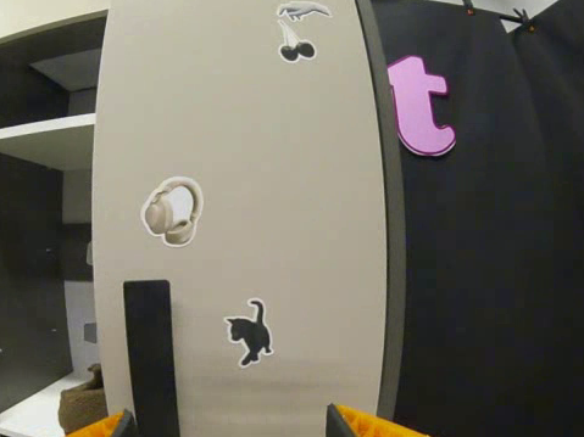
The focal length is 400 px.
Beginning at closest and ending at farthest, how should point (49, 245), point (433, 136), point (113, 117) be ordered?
point (113, 117) < point (49, 245) < point (433, 136)

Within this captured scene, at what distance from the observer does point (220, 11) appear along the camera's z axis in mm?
325

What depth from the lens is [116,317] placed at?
27.5 centimetres

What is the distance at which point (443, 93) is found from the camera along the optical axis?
2.765 feet

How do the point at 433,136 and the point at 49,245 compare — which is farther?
the point at 433,136

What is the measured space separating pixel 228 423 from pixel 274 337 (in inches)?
3.98

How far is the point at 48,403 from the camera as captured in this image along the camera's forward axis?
1.637 ft

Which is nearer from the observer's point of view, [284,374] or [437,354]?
[284,374]

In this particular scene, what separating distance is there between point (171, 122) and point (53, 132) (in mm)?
269

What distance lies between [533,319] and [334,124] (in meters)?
0.81

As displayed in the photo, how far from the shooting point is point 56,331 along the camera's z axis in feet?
2.06

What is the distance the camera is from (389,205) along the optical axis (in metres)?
0.35

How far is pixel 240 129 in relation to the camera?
31.8 centimetres

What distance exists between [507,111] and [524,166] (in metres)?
0.16

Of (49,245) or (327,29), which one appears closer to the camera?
(327,29)

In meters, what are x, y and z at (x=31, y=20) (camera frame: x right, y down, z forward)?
(-0.380, -0.359, 0.421)

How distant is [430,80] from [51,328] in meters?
1.03

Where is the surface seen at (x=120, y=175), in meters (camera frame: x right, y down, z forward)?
(-0.137, -0.040, 0.288)

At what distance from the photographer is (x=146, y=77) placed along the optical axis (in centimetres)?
30.1

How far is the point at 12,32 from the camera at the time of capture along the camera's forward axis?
41.7 cm

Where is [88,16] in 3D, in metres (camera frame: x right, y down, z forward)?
(-0.276, -0.340, 0.432)

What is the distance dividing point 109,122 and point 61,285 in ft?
1.79

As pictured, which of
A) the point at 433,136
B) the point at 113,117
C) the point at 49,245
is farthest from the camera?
the point at 433,136
